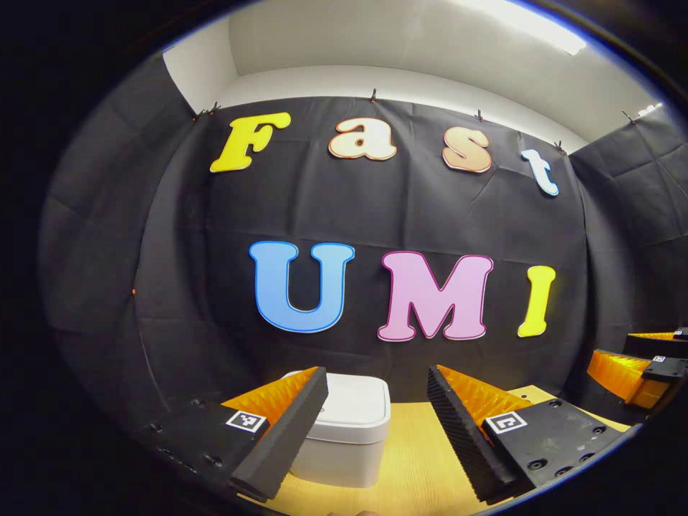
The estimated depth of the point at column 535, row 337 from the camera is 574 mm.
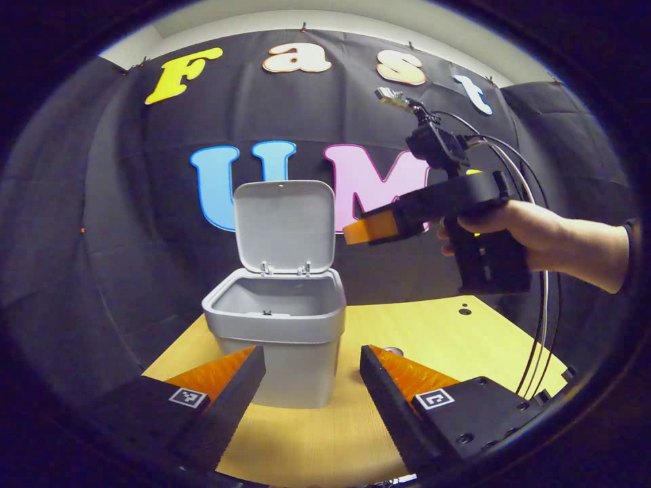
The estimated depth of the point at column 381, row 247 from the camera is 714 mm.
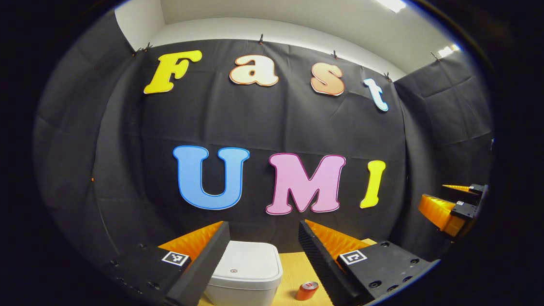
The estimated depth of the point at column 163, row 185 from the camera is 576 mm.
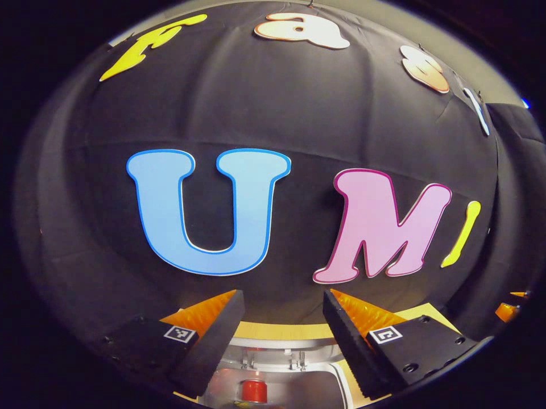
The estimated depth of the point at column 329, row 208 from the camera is 337 mm.
